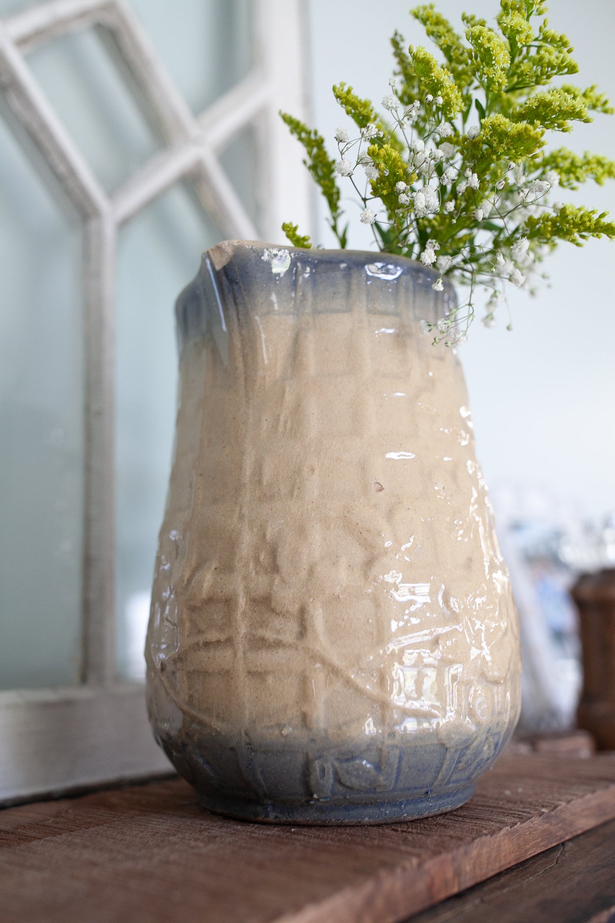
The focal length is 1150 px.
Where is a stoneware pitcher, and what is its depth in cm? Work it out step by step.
Pixel: (326, 550)
Edges: (303, 250), (345, 822)
Apparent span = √((345 - 303)² + (822 - 250)²) = 574 px
Actual span ≈ 21.5 cm
Depth = focal length × actual span / apparent span = 1150 × 21.5 / 574 = 43.1 cm
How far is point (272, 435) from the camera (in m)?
0.44
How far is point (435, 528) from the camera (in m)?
0.43
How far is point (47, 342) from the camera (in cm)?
55.9
